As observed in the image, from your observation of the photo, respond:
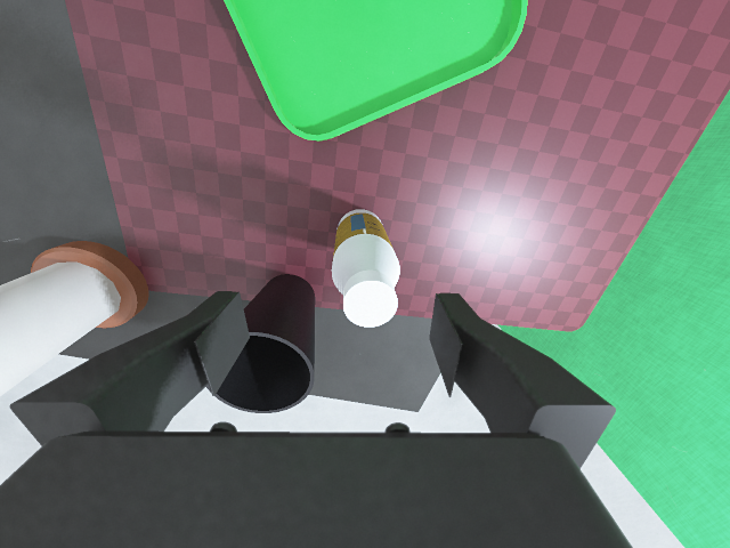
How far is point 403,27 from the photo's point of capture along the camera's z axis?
195mm

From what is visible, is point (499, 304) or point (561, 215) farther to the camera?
point (499, 304)

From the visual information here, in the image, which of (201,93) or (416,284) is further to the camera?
(416,284)

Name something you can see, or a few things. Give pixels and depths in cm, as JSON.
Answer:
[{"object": "cup", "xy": [272, 361], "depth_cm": 24.6}, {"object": "bottle", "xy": [366, 265], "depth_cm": 15.5}]

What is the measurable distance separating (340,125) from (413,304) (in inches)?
7.75

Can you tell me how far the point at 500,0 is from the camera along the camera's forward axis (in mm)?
192

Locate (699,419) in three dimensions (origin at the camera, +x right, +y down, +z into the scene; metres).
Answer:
(0.453, 0.197, 0.355)

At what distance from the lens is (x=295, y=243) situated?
0.266 meters

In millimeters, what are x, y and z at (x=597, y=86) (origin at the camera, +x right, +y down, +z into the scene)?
(196, -158, 221)

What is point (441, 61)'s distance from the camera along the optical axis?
0.674ft

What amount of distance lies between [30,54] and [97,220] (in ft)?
0.405

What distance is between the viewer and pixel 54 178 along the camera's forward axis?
0.749ft

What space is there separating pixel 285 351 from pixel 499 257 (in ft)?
0.800

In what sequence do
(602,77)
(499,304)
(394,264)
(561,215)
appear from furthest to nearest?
(499,304) → (561,215) → (602,77) → (394,264)

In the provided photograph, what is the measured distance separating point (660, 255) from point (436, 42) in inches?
20.53

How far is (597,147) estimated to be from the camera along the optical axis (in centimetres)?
24.3

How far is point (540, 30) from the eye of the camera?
0.203 m

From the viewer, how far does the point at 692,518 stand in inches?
13.41
